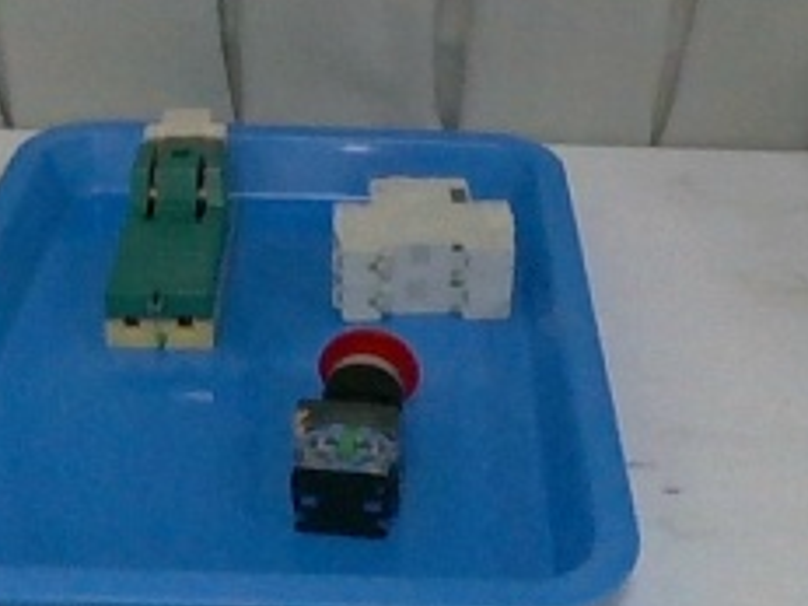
Suppose a robot labels objects in order along a horizontal pass, and the green-and-cream block seen at column 166, row 236 gets an earlier label than the button seen at column 351, row 436. Did it start at the left or right?
=> left
Suppose the green-and-cream block seen at column 166, row 236 leans over sideways onto the white block seen at column 424, row 257. Which side of the green-and-cream block seen at column 166, row 236 should be propped, right or left, camera's view?
=> right
With the camera held level facing north, which way from centre lies the blue tray seen at column 15, row 436, west or east?
=> west
